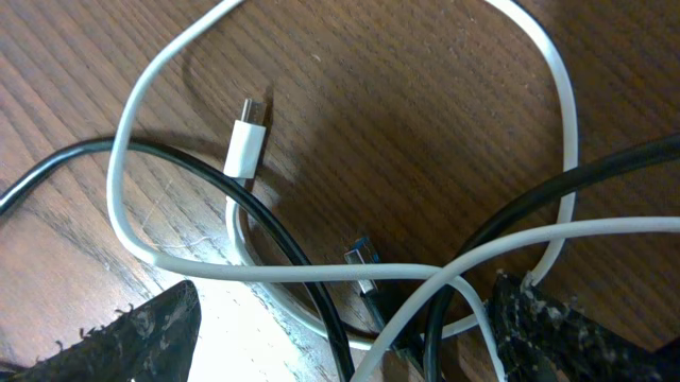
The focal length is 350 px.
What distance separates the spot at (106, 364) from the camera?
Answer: 61 mm.
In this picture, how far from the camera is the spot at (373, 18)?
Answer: 100 mm.
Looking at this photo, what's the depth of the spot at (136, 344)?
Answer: 70 mm.
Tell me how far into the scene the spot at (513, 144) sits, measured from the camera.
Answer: 97 mm.
